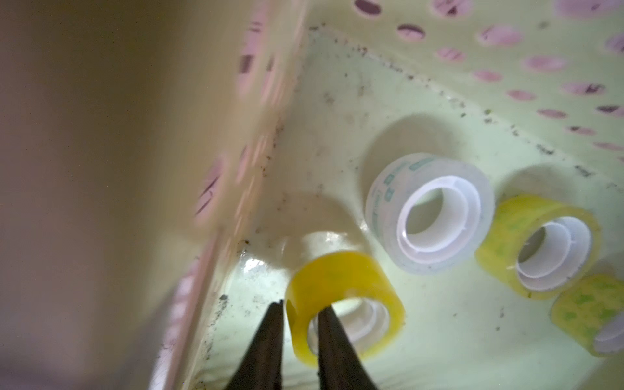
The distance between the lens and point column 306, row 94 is 8 centimetres.
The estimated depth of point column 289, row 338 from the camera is 7 centimetres.
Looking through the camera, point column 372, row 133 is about 9 centimetres away.
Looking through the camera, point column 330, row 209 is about 10 centimetres away.
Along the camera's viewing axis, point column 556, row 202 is 10 centimetres out.
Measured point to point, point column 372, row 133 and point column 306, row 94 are 3 centimetres apart.
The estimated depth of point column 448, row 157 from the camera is 10 centimetres.
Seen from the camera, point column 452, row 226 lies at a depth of 10 centimetres.
